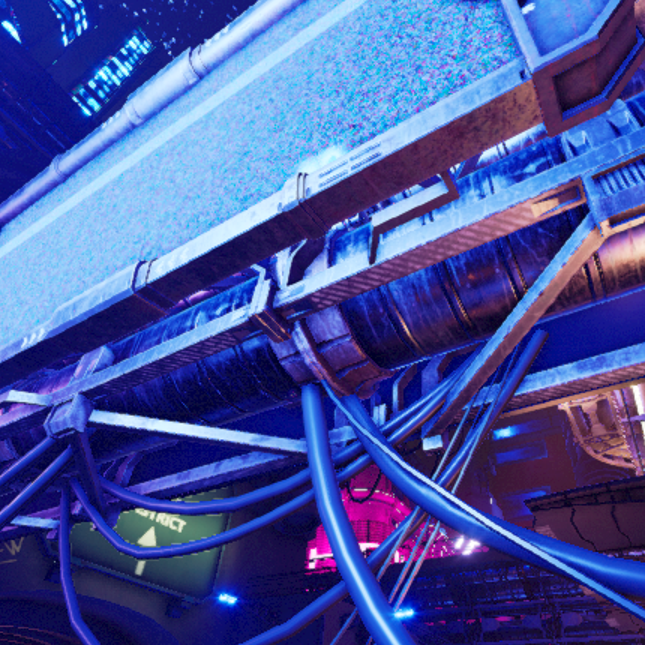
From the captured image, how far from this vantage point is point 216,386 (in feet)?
15.9

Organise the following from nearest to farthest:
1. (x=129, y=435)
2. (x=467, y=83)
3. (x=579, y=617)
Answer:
(x=467, y=83), (x=129, y=435), (x=579, y=617)

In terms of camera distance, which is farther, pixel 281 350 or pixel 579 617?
pixel 579 617

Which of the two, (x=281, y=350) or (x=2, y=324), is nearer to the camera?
(x=281, y=350)

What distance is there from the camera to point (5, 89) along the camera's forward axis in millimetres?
38992

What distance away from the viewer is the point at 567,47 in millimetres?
2147

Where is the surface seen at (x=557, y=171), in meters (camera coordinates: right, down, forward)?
(1.40, -0.88, 2.86)

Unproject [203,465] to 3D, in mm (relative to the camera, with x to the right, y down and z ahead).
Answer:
(-1658, 2038, 6709)

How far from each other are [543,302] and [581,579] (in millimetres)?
1715

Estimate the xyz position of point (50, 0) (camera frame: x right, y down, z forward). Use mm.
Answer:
(-41953, -49430, 83619)

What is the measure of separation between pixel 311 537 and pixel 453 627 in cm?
1258

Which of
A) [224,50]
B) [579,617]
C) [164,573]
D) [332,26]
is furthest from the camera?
[579,617]

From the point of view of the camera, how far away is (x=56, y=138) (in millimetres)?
41268

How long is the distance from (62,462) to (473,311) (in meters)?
4.76

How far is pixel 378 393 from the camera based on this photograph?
588cm

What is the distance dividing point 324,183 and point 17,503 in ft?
16.9

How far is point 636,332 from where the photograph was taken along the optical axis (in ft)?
14.3

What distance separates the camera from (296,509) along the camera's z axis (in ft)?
14.2

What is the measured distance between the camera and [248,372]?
4.64 meters

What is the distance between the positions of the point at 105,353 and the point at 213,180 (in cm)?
242

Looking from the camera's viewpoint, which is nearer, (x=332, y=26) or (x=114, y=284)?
(x=114, y=284)

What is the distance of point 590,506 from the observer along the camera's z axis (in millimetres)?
9339

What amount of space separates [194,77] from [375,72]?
2.55m
